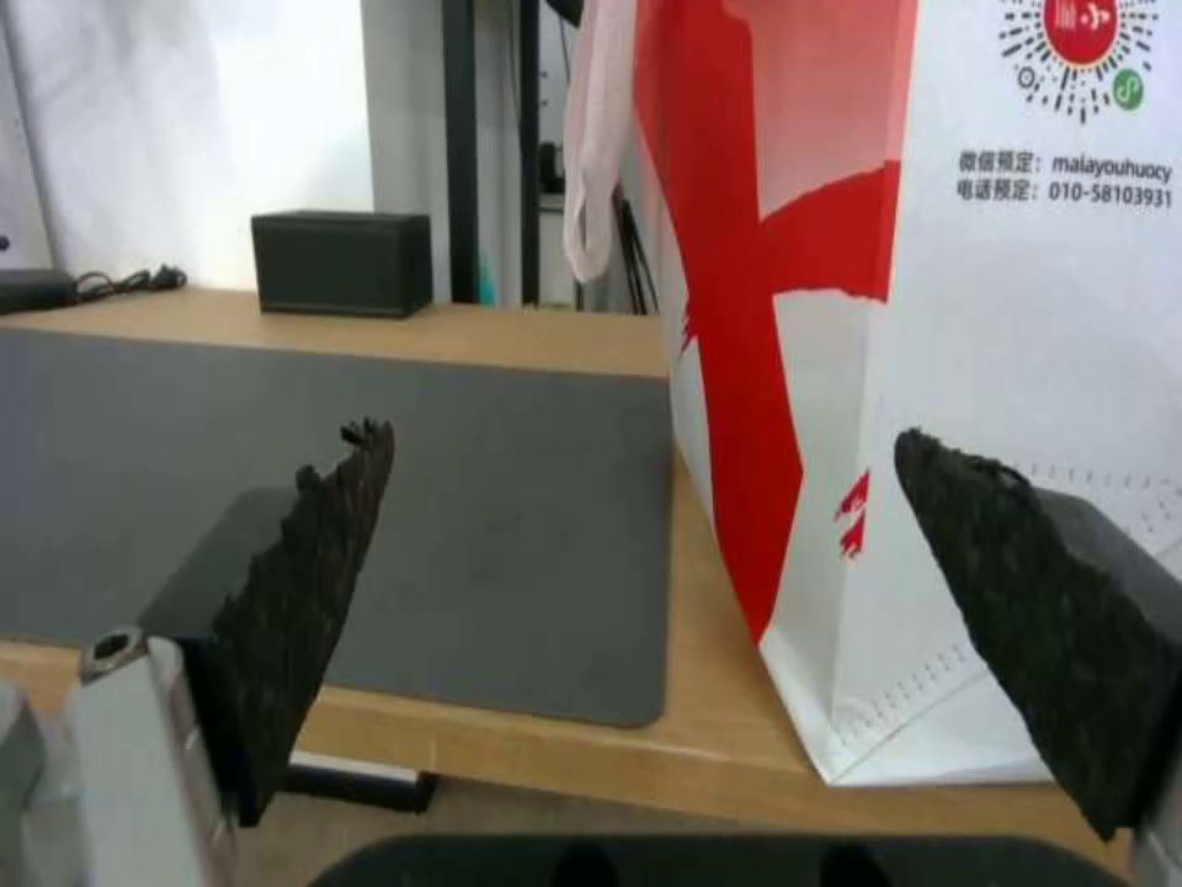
How long is the black tissue box at (x=321, y=263) please? Roughly is fine.
23 cm.

Which is closer to where the photo was taken from, the bag at (x=912, y=217) or the black tissue box at (x=321, y=263)?
The bag.

How far would I have to move to get from the bag at (x=912, y=217) to the black tissue box at (x=321, y=263) in a straight line? Roughly is fine.
77 cm.

